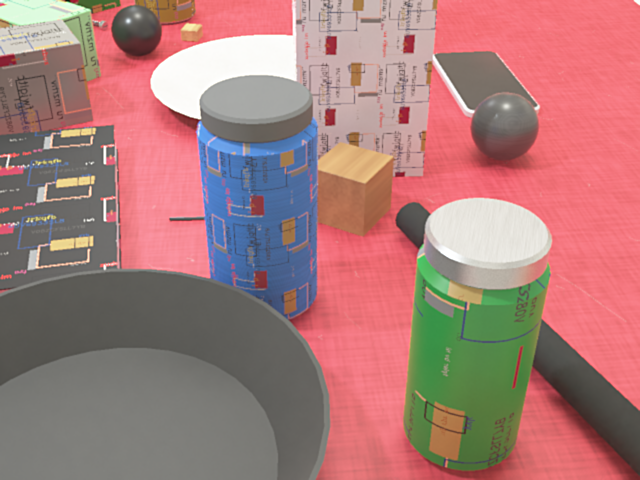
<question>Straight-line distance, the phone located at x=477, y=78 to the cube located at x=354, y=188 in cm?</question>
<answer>31.0 centimeters.</answer>
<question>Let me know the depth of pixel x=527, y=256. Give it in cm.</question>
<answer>35.0 centimeters.</answer>
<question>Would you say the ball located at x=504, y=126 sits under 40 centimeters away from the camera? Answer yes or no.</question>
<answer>No.</answer>
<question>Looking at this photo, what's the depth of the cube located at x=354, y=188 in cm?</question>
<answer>58.4 centimeters.</answer>
